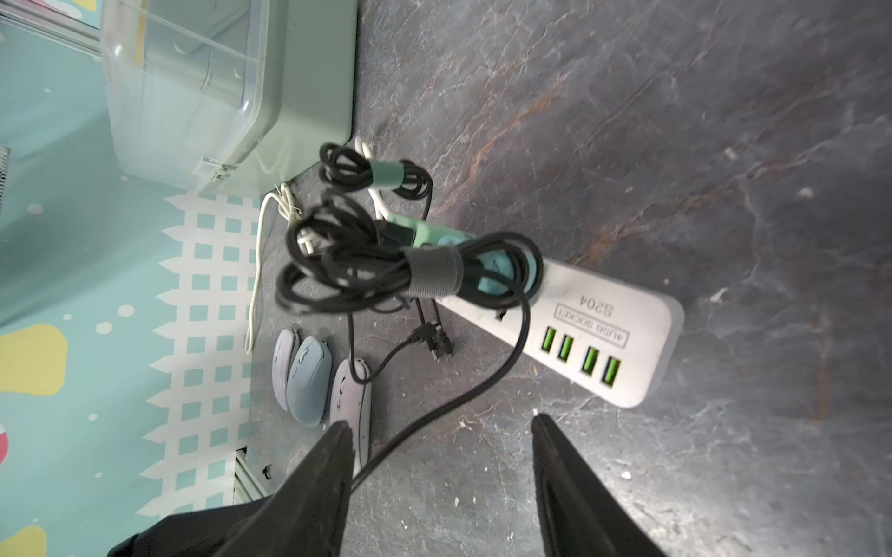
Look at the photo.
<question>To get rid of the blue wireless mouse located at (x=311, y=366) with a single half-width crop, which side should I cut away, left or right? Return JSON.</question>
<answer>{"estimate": "left"}</answer>
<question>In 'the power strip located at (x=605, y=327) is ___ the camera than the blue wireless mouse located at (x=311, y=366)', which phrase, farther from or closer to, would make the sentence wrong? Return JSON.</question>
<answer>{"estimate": "farther from"}</answer>
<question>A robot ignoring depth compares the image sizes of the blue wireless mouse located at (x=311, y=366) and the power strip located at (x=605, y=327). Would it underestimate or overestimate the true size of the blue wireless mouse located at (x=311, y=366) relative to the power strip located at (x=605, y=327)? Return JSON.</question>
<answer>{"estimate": "underestimate"}</answer>
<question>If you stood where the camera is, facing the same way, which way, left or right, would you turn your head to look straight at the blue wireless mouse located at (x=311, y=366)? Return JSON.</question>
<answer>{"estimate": "left"}</answer>
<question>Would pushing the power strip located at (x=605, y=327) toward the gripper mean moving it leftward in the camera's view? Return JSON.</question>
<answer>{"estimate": "yes"}</answer>
